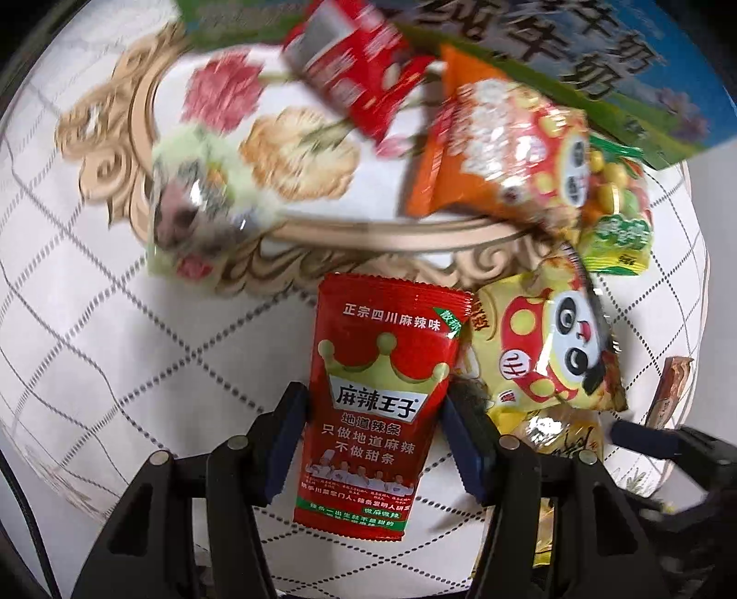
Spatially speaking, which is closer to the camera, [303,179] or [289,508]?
[303,179]

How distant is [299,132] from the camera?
94mm

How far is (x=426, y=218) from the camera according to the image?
4.17 inches

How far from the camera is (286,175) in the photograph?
0.316 ft

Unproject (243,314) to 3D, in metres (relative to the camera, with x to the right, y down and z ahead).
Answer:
(-0.050, 0.001, 0.106)

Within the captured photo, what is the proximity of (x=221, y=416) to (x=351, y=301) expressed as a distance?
7.8cm

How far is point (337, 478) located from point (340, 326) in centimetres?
6.6

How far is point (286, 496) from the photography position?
0.389 feet

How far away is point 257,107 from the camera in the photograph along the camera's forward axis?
0.09 m

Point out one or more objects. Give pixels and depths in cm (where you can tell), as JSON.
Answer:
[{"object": "yellow panda packet", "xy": [548, 350]}, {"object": "blue-and-green cardboard box wall", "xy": [599, 60]}, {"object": "pale green packet", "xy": [198, 221], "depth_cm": 9.5}, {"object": "green candy bag", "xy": [617, 221]}, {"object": "orange panda bag", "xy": [502, 157], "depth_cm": 8.6}, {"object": "small red packet", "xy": [355, 69], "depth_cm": 8.0}]

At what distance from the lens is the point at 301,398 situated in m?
0.10

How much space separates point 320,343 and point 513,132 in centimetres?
11.1

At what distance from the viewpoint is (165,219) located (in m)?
0.09

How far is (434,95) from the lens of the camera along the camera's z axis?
9.7 cm

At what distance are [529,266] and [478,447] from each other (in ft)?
0.27

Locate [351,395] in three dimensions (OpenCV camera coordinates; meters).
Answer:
(-0.007, 0.031, 0.104)
